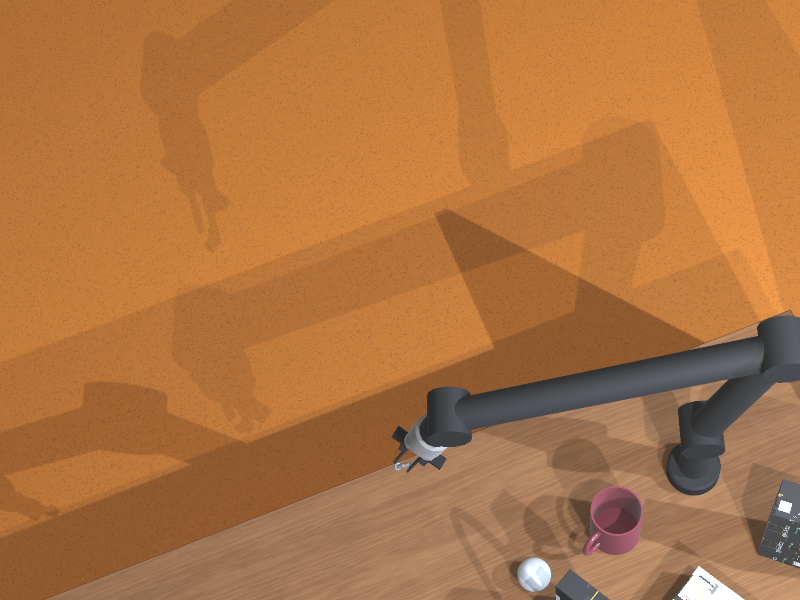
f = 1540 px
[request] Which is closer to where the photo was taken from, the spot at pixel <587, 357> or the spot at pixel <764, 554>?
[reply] spot at pixel <764, 554>
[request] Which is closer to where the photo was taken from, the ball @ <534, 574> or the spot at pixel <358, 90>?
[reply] ball @ <534, 574>
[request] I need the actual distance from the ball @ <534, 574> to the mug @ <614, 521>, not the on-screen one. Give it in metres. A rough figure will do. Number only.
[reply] 0.2
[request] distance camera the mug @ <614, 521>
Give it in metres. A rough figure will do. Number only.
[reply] 2.6
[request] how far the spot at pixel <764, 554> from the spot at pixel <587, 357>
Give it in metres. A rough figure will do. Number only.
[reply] 0.9
